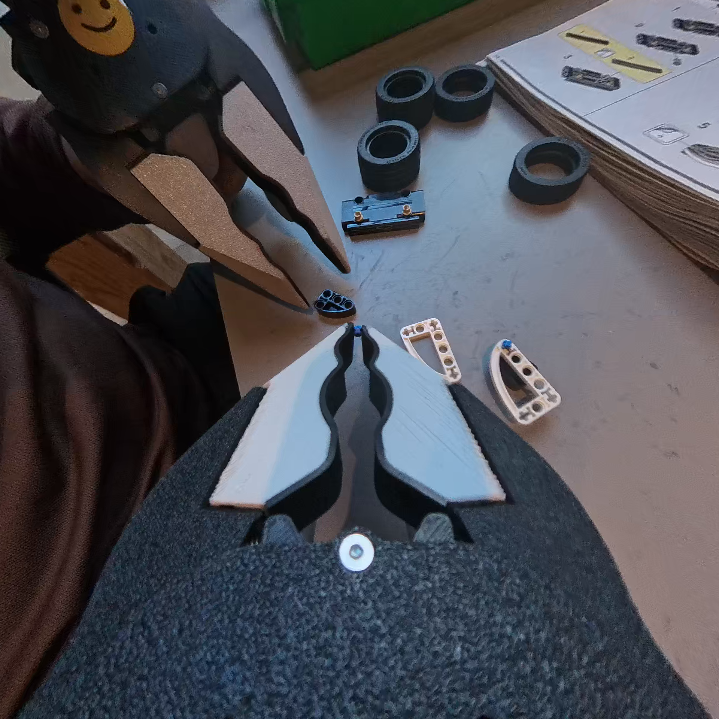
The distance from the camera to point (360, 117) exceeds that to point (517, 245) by 2.5 in.
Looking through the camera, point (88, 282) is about 28.8 in away.
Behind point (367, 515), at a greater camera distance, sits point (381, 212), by 2.1 in.
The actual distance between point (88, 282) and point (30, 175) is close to 25.4 in.
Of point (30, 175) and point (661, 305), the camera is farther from point (30, 175).
